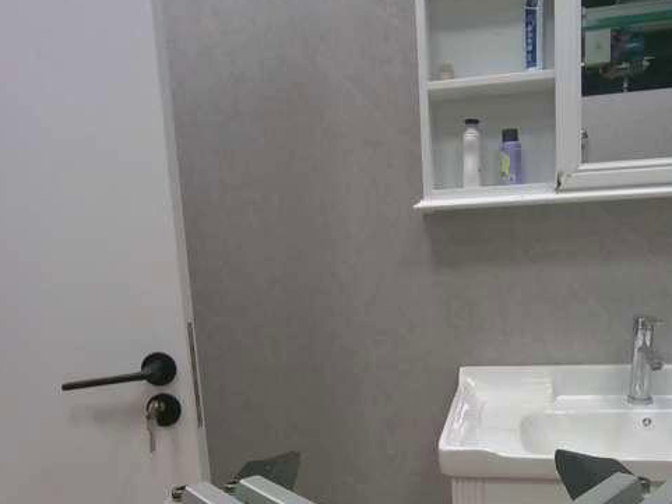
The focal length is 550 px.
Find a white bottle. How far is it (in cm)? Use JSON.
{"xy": [471, 136], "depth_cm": 114.2}
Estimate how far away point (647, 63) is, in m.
1.040
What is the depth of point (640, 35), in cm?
103.0
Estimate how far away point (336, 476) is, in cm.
140.6
